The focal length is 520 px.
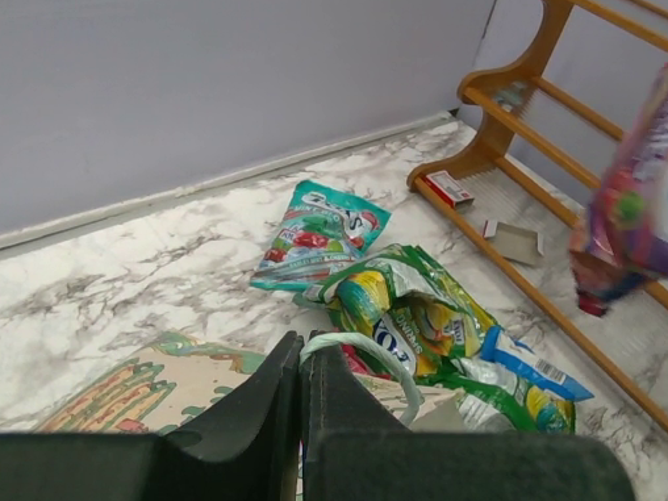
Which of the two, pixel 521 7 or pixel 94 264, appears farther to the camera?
pixel 521 7

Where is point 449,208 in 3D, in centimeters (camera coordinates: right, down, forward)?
(15.5, -5.6, 70.1)

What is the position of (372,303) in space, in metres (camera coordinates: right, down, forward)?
(0.034, 0.047, 0.457)

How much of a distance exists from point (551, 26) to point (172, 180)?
526 mm

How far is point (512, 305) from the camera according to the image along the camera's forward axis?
2.044 feet

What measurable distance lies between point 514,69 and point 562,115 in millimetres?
87

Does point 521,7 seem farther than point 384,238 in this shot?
Yes

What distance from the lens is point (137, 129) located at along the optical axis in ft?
2.00

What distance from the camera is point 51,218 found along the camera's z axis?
1.995 feet

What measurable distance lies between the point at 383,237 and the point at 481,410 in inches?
11.50

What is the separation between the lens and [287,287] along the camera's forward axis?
1.866ft

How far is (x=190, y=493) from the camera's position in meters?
0.04

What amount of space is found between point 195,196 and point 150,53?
18.5 cm

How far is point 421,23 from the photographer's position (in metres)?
0.79

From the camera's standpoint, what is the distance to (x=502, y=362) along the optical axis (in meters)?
0.53

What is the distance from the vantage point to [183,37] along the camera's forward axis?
574 millimetres

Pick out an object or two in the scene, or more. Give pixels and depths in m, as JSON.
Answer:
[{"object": "orange wooden rack", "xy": [547, 38], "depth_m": 0.677}, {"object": "green-yellow packet", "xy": [413, 310], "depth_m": 0.527}, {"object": "teal packet", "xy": [320, 233], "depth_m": 0.586}, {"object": "small box", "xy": [446, 191], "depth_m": 0.726}, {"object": "blue packet", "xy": [530, 367], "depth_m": 0.520}]
